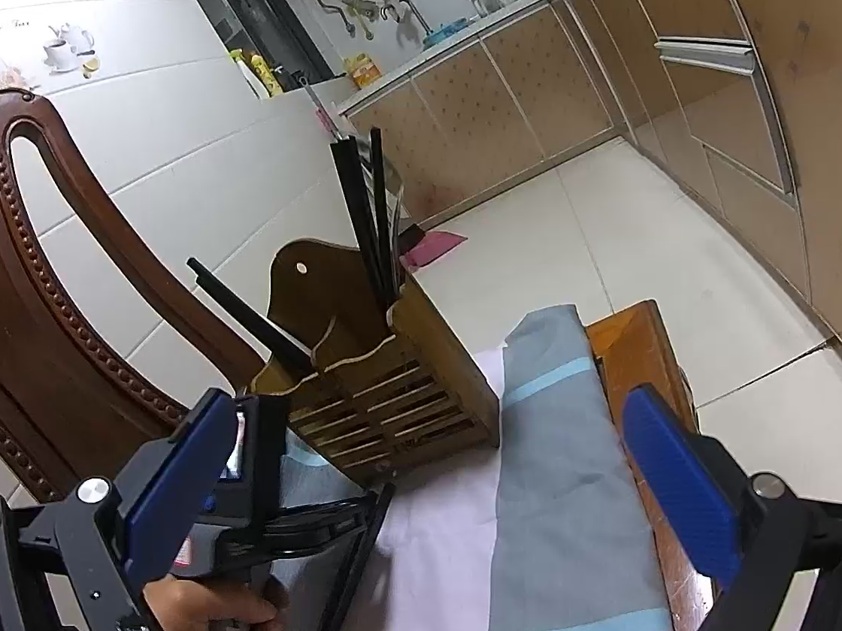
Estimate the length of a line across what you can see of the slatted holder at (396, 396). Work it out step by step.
Actual size ≈ 20.4 cm
Edge pixels: (270, 271), (451, 454)
Size in pixels = sqrt((451 - 270)^2 + (454 - 271)^2) = 257 px
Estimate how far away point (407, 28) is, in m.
2.418
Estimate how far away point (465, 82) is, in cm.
206.7
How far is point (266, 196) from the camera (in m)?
1.400
